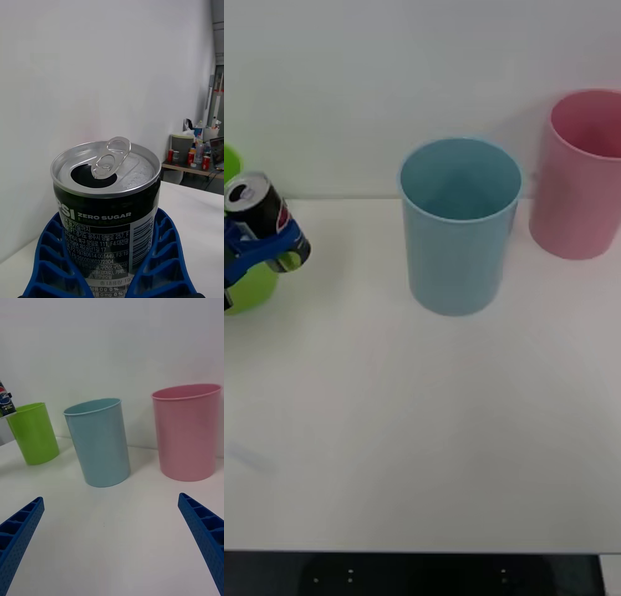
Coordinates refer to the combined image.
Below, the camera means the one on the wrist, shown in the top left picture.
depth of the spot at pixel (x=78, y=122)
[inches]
~23.3 in.

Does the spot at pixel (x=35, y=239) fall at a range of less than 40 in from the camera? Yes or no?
Yes.

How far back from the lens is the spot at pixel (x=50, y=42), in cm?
~45.0 cm.

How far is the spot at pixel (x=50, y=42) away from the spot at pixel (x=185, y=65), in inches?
~69.4 in.

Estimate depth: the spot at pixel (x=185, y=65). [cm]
~184.4 cm.

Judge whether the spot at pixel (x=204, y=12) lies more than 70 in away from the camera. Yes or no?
Yes.

